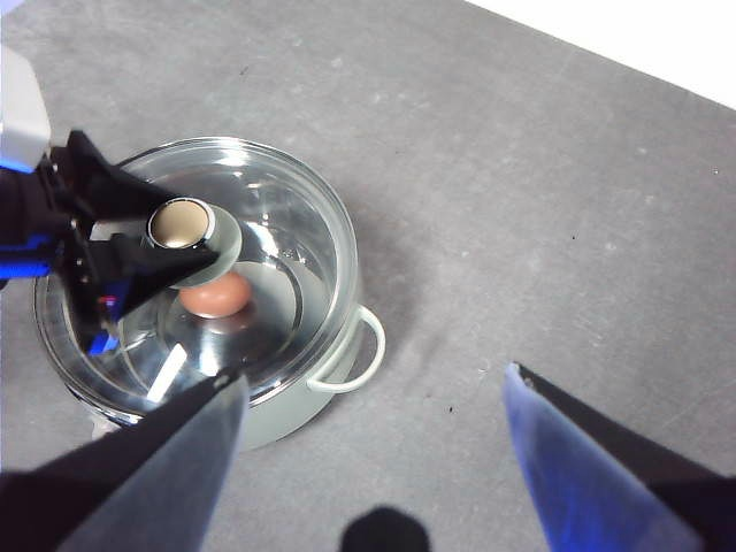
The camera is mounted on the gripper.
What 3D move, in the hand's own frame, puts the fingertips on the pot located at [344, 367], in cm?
2.6 centimetres to the left, 15.3 centimetres down, 25.4 centimetres forward
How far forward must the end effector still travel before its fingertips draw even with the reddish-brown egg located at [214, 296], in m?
about 0.292 metres
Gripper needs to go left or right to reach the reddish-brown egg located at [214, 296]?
left
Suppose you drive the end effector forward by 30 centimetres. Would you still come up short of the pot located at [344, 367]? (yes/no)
no
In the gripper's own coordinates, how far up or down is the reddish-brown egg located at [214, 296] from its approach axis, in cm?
10.5 centimetres down
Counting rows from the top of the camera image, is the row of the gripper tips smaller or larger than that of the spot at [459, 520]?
smaller
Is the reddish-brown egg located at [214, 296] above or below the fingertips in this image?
above
